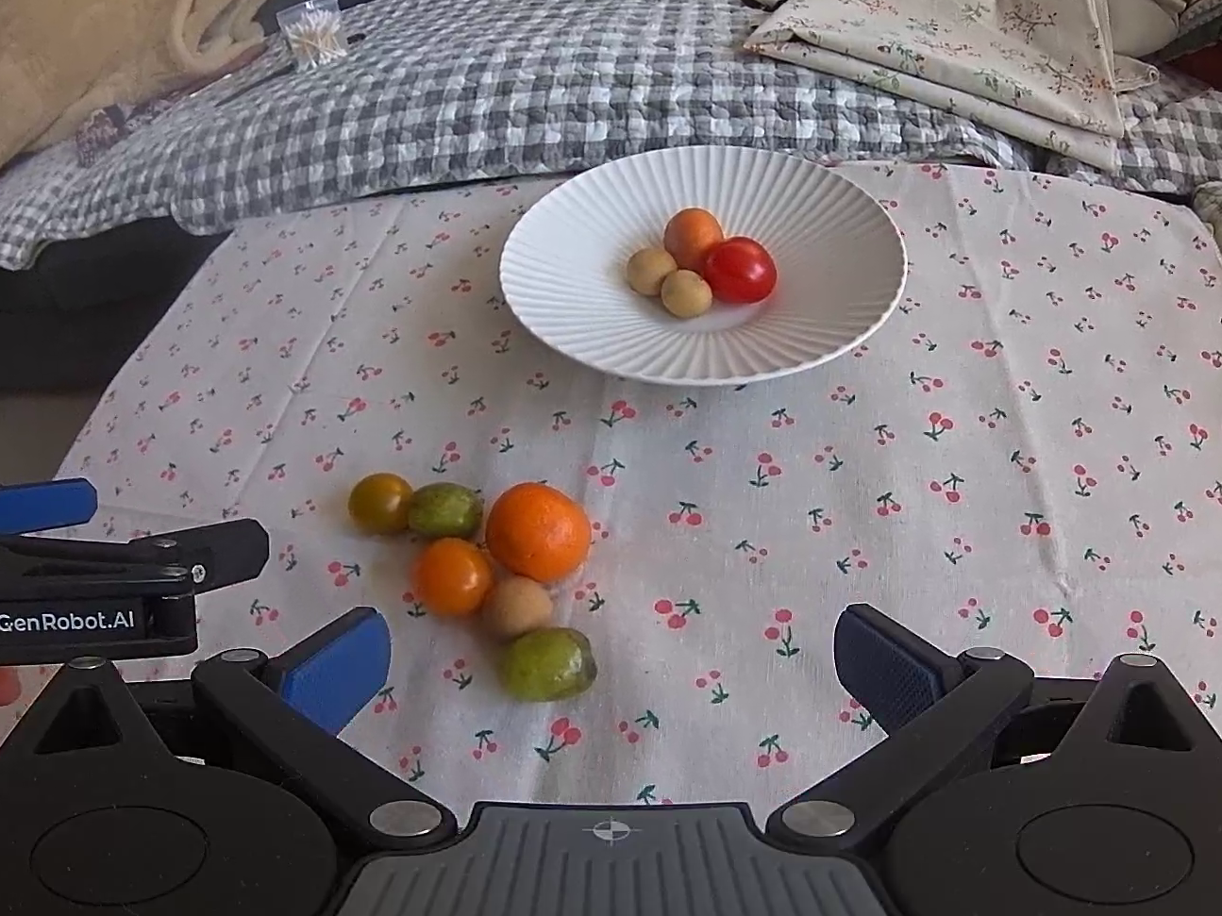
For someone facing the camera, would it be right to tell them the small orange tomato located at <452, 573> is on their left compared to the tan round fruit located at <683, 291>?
no
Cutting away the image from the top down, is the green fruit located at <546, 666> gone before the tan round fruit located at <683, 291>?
no
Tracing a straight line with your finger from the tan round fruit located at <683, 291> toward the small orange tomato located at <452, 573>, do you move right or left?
left
